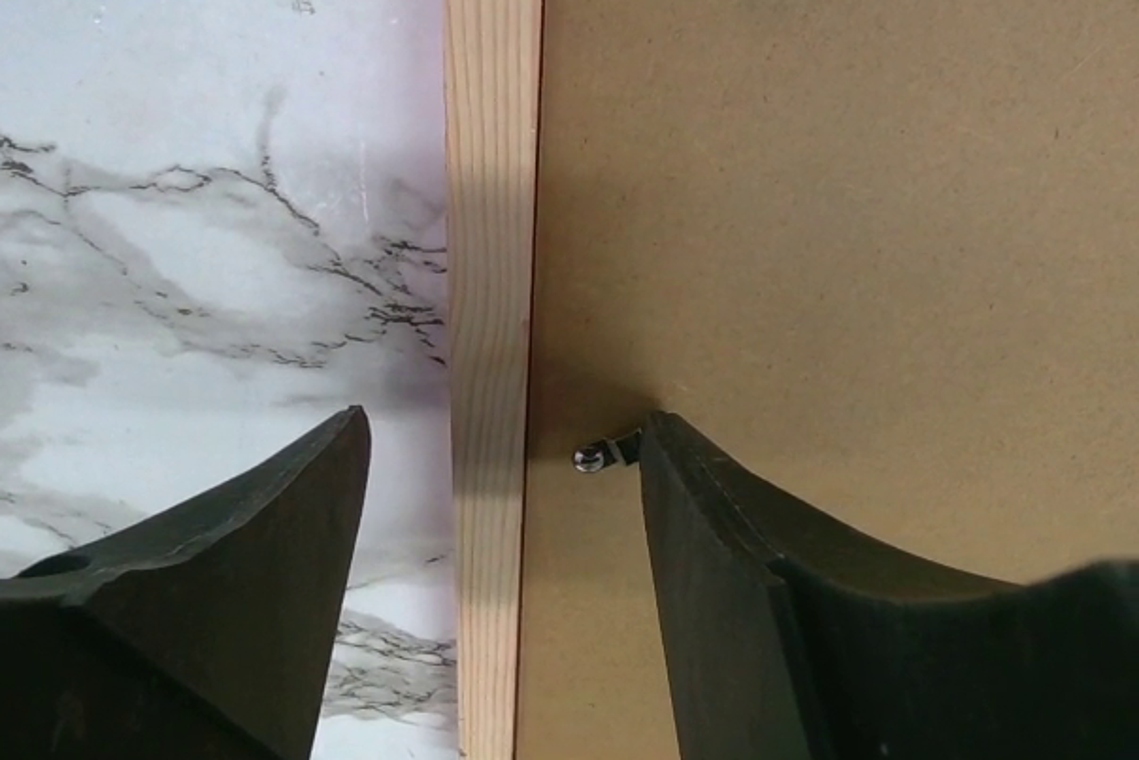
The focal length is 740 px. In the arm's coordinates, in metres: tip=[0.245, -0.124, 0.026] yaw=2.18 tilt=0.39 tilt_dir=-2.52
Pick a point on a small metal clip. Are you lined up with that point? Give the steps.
Small metal clip: pixel (621, 451)
Where the gripper would land: (509, 427)
Offset right in the image ≈ 0.024 m
Offset up in the image ≈ -0.009 m
Image right, in the arm's axes = (cos(yaw), sin(yaw)) = (cos(2.18), sin(2.18)) = (-0.572, 0.820)
Image up, in the arm's axes = (-sin(yaw), cos(yaw)) = (-0.820, -0.572)
Move = offset right * image right + offset up * image up = 0.024 * (-0.572, 0.820) + (-0.009) * (-0.820, -0.572) = (-0.006, 0.025) m
Goal = tip + move = (0.245, -0.124) + (-0.006, 0.025) = (0.239, -0.099) m
Length of the move = sqrt((-0.006)^2 + 0.025^2) = 0.026 m
Lined up (within 0.02 m)? 0.026 >= 0.02, so no
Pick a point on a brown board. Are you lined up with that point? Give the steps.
Brown board: pixel (840, 187)
Where the gripper would land: (509, 427)
Offset right in the image ≈ 0.060 m
Offset up in the image ≈ 0.049 m
Image right, in the arm's axes = (cos(yaw), sin(yaw)) = (cos(2.18), sin(2.18)) = (-0.572, 0.820)
Image up, in the arm's axes = (-sin(yaw), cos(yaw)) = (-0.820, -0.572)
Move = offset right * image right + offset up * image up = 0.060 * (-0.572, 0.820) + 0.049 * (-0.820, -0.572) = (-0.074, 0.021) m
Goal = tip + move = (0.245, -0.124) + (-0.074, 0.021) = (0.171, -0.103) m
Length of the move = sqrt((-0.074)^2 + 0.021^2) = 0.077 m
Lined up (within 0.02 m)? 0.077 >= 0.02, so no
